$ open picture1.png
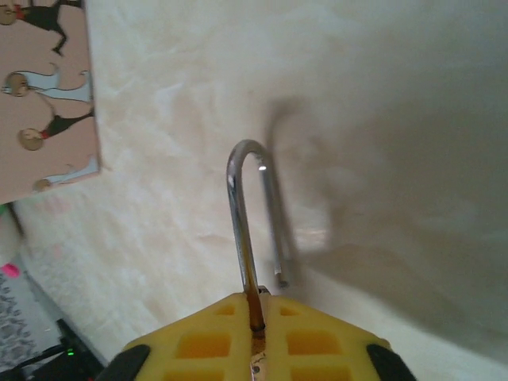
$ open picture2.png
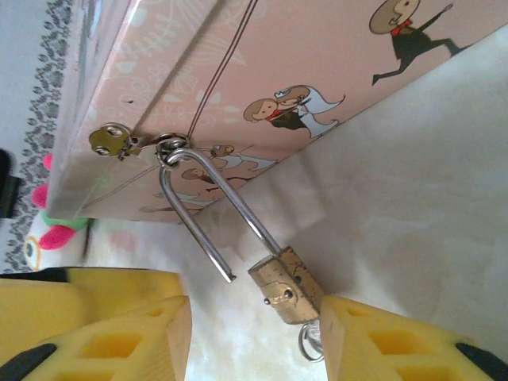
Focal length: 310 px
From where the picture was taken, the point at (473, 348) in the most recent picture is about 6.2 cm away.
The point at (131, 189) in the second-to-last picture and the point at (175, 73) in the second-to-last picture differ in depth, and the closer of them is the point at (175, 73) in the second-to-last picture.
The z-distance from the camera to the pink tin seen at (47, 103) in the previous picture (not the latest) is 15.6 cm.
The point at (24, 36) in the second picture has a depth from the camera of 55.5 cm.
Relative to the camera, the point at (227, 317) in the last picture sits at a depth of 17.1 cm.
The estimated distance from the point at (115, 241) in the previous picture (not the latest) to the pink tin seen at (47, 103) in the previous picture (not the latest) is 10.5 cm.
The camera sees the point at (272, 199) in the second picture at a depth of 15.4 cm.
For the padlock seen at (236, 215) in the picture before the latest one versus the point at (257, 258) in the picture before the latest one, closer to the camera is the padlock seen at (236, 215) in the picture before the latest one.
